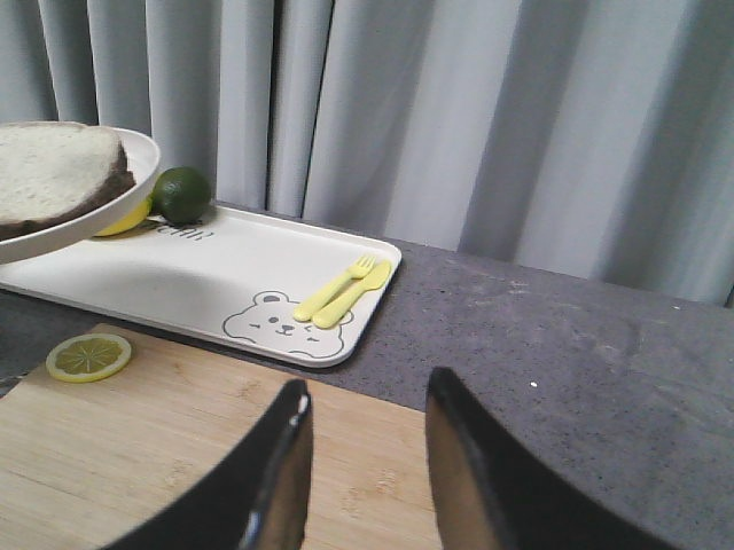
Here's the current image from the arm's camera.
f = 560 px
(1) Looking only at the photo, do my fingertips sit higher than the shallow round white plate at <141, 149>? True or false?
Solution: False.
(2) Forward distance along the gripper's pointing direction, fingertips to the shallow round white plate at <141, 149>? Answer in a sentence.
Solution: The along-axis distance from the fingertips to the shallow round white plate at <141, 149> works out to 34.8 cm.
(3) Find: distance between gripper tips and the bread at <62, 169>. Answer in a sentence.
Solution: Measured at the fingertips, my distance to the bread at <62, 169> is 35.9 cm.
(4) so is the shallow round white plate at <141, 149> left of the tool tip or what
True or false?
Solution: true
